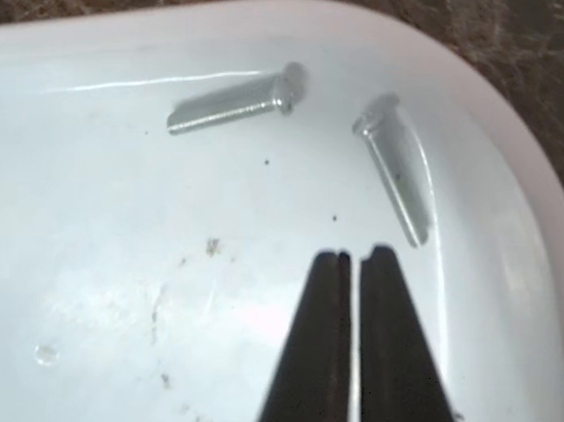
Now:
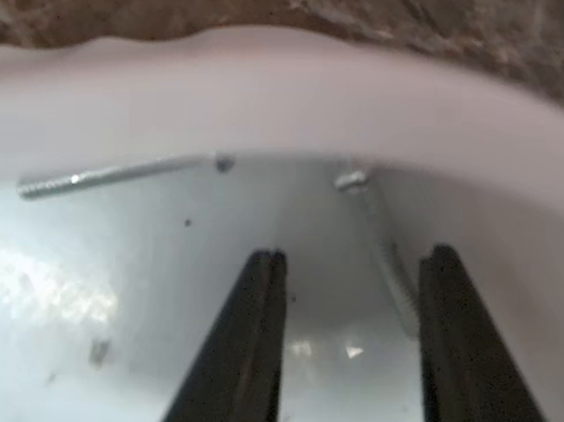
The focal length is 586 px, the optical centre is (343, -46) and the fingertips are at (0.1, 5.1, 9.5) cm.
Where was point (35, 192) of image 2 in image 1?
[177, 130]
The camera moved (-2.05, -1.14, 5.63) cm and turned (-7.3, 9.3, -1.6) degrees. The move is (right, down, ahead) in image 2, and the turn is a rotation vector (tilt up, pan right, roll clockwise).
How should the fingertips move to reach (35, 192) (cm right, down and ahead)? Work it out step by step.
In image 1: (177, 130)
Lens distortion: small
Corrected for the turn = (177, 130) rotated by (7.3, -9.3, 1.6) degrees = (71, 53)
Disparity in y = 53 - 192 = -139 px
Pixels from centre = 53 - (-46) = 99 px
Depth = (focal length * move down - pixels from centre * move ahead) / disparity = (586 * (-1.14) - 99 * 5.63) / (-139) = (-668.04 - 557.37) / (-139) = -1225.41 / (-139) = 8.8 cm
Right of the camera ≈ -4.6 cm
Down from the camera ≈ 3.3 cm
From the fingertips = (right, down, depth) - fingertips = (-4.6, 3.3, 8.8) - (0.1, 5.1, 9.5) = (-4.7, -1.8, -0.7) cm
Between the fingers? no
